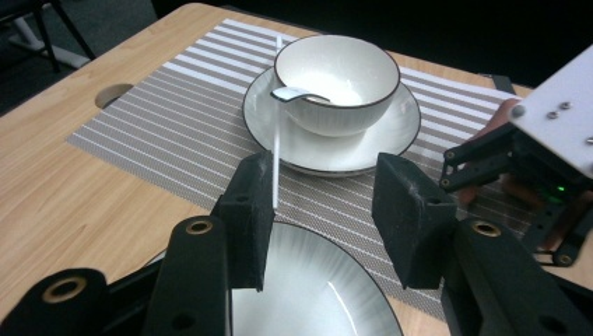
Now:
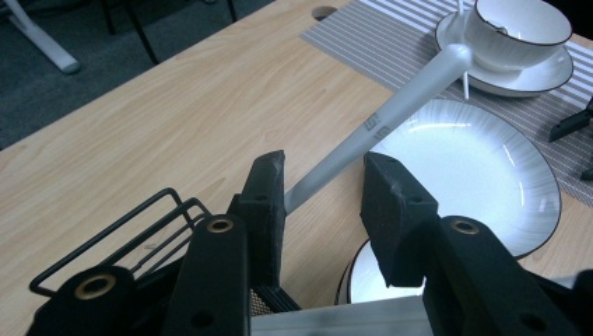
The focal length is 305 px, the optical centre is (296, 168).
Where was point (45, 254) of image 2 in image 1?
out of view
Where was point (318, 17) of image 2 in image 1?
[103, 103]
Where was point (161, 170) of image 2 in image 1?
out of view
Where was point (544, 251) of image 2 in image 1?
out of view
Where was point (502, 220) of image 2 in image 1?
out of view
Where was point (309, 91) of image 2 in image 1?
[58, 235]
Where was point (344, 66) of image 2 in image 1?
[125, 175]
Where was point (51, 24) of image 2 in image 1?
out of view
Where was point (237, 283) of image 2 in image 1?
on the gripper
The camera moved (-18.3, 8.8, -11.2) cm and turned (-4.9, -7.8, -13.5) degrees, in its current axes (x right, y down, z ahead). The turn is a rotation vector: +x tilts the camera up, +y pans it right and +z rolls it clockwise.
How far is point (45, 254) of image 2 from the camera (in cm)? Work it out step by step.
In image 1: out of view, so can't triangulate
Estimated depth ≈ 26.4 cm
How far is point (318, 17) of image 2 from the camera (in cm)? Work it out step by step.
In image 1: (103, 103)
Lens distortion: small
Corrected for the turn = (103, 103) rotated by (4.9, 7.8, 13.5) degrees = (174, 44)
Parallax in x = 174 − 318 = -144 px
Pixels from centre = 174 − 296 = -122 px
Depth = (focal length × move right − pixels from centre × move ahead) ÷ parallax = (305 × (-18.3) − (-122) × (-11.2)) ÷ (-144) = (-5581.5 − 1366.4) ÷ (-144) = -6947.9 ÷ (-144) = 48.2 cm
